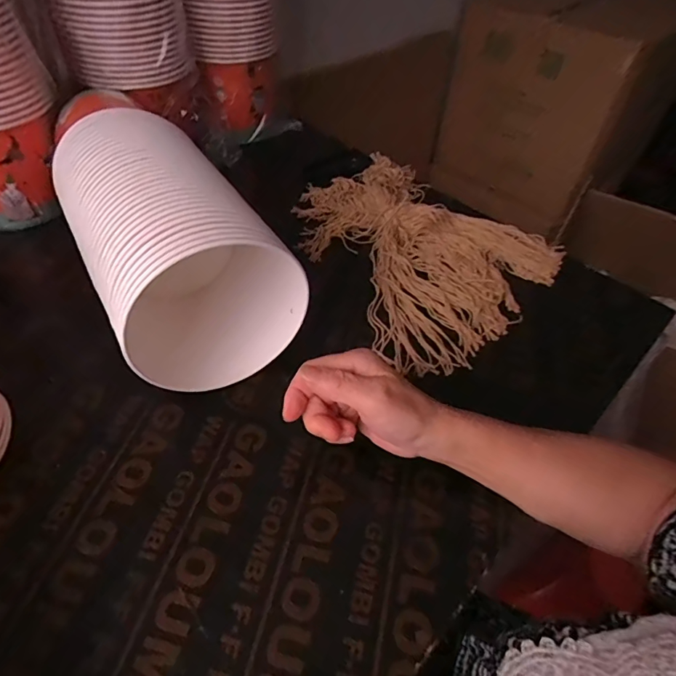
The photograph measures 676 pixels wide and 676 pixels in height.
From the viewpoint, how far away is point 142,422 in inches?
16.63

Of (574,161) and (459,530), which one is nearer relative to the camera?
(459,530)

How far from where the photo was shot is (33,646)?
0.302 m

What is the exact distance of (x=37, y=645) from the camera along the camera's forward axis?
30.3 cm

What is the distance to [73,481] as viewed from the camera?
1.245ft

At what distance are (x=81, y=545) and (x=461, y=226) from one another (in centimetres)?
54.7

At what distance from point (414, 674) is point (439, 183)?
1438 mm

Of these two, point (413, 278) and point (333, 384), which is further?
point (413, 278)

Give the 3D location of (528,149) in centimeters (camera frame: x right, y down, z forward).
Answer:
(48.7, -48.1, 116.4)

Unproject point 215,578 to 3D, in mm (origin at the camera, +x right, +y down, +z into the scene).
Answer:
(-91, 178, 337)

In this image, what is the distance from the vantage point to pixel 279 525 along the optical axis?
366 mm

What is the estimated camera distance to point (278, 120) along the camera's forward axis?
2.782 ft

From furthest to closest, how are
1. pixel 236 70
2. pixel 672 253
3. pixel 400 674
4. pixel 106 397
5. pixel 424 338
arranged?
pixel 672 253, pixel 236 70, pixel 424 338, pixel 106 397, pixel 400 674

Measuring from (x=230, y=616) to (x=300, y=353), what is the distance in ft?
0.785

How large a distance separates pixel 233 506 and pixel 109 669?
0.415ft

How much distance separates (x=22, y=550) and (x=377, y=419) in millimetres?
283

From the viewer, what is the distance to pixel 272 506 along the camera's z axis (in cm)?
37.6

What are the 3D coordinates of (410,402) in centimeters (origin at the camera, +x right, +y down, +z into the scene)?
(5.3, 4.7, 33.4)

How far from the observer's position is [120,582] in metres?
0.331

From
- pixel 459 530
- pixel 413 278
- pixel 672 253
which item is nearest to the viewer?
pixel 459 530

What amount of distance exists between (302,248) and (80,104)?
30.8cm

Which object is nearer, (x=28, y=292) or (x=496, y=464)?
(x=496, y=464)

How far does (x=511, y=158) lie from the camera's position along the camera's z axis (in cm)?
120.4
